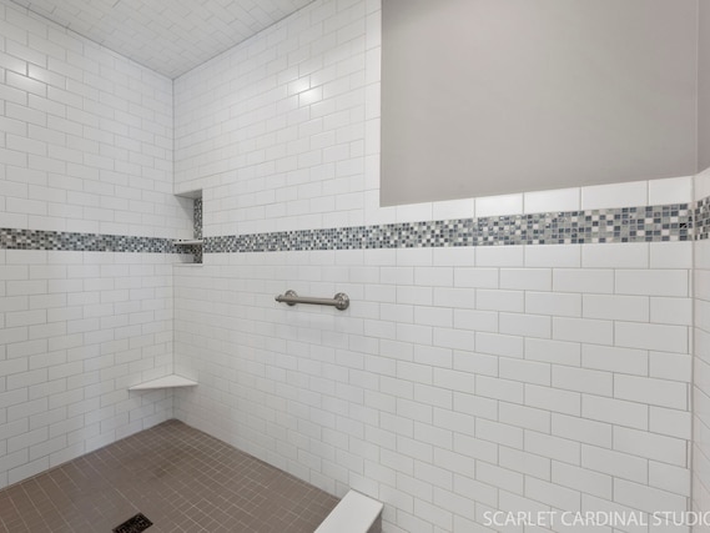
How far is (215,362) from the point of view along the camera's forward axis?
2.21 metres

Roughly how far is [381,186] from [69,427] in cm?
250

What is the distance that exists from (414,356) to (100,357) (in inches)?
85.4

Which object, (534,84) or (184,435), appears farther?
(184,435)

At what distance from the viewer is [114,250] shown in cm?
215

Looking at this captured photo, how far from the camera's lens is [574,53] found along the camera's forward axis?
1148 millimetres

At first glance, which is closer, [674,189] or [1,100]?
[674,189]

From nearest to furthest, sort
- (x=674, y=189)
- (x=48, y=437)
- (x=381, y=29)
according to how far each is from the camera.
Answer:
1. (x=674, y=189)
2. (x=381, y=29)
3. (x=48, y=437)

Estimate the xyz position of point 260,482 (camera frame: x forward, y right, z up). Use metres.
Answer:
(1.79, -0.56, -1.27)

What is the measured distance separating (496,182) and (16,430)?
291cm

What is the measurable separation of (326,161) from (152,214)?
161 cm

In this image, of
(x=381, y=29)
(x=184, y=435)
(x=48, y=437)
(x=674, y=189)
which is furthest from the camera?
(x=184, y=435)

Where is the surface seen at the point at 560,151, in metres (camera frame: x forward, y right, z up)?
(1.17, 0.75, 0.42)

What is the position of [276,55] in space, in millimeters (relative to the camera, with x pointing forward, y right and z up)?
(1884, -492, 1305)

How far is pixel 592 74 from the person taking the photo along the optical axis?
112 centimetres

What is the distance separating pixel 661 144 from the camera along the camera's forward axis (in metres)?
1.04

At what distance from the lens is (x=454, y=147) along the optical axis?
4.47ft

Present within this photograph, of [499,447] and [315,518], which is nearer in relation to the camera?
[499,447]

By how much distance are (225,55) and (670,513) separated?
3191mm

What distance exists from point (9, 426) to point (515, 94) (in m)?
3.12

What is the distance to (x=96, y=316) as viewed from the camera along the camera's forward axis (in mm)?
2054

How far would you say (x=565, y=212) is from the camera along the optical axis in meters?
1.16

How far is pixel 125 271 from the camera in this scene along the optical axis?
221 centimetres
